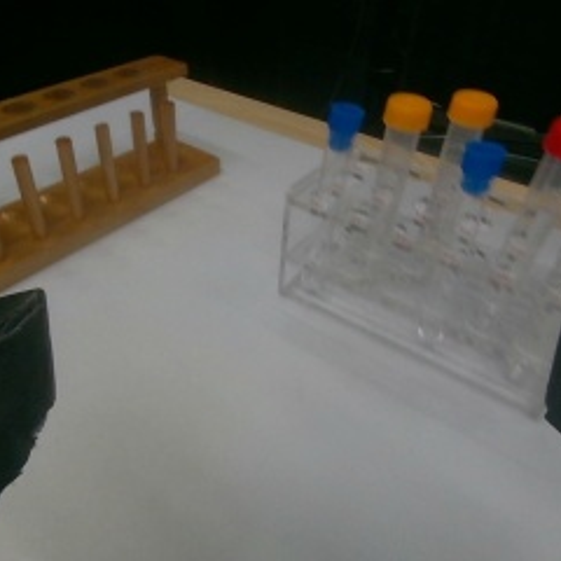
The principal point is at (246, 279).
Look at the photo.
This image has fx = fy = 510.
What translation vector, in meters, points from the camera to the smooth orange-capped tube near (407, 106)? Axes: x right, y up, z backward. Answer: 0.076, 0.082, -0.240
